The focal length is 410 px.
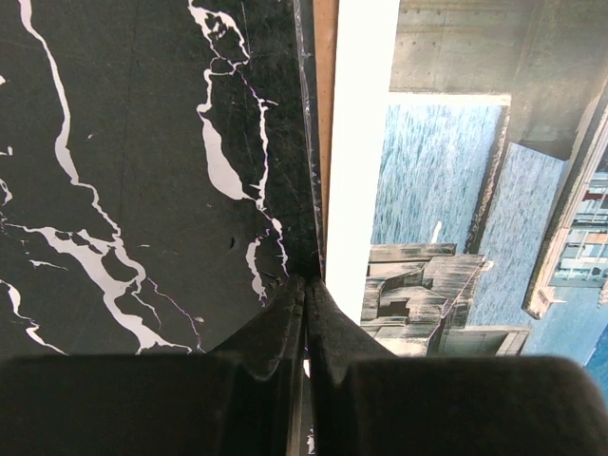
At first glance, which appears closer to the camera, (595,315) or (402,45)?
(402,45)

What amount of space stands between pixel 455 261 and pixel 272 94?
8.3 cm

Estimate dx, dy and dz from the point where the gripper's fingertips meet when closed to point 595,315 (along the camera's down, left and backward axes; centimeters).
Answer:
(1.6, -11.5, -1.0)

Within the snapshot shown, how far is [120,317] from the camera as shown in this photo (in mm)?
155

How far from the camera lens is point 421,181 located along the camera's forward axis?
0.124m

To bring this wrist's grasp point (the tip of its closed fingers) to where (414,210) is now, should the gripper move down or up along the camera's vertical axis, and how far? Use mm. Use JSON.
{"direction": "up", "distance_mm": 25}

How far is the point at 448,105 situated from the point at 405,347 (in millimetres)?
99

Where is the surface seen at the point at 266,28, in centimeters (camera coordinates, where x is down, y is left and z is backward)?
(-4.9, 0.9, -10.2)

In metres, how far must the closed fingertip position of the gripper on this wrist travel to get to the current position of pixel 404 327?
0.045

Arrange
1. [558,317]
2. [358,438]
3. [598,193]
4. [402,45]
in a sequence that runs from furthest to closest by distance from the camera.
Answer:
[558,317] → [598,193] → [402,45] → [358,438]

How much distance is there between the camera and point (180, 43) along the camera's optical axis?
10.3 centimetres

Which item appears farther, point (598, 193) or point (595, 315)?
point (595, 315)

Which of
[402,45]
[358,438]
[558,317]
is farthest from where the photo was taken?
[558,317]

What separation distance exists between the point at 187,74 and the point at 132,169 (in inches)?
1.32

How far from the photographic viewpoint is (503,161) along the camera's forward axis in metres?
0.121

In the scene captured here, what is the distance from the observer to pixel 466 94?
0.110m

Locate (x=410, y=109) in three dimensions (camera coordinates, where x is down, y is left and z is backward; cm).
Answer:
(-3.2, -2.9, -11.2)

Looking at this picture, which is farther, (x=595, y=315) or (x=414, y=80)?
(x=595, y=315)

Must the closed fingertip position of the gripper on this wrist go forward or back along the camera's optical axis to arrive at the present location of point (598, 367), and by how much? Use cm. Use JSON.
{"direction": "forward", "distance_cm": 2.9}

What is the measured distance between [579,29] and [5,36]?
0.142 metres

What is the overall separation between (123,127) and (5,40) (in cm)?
3.2

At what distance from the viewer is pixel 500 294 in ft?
0.495

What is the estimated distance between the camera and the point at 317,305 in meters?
0.108

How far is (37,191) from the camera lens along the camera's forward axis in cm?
12.4

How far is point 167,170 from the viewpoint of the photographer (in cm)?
12.2

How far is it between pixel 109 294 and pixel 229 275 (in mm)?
44

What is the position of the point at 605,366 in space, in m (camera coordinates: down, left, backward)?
(0.062, -0.135, -0.178)
